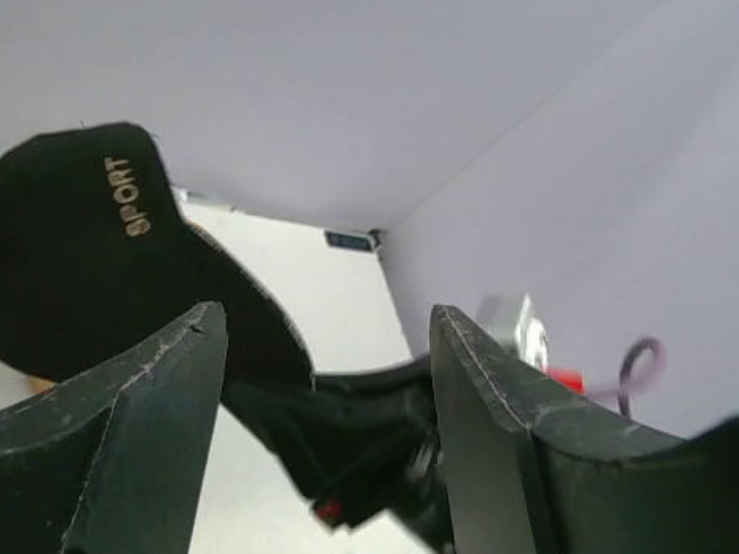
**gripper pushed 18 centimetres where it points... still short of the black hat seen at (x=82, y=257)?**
No.

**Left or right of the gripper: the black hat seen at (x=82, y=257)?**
Left.

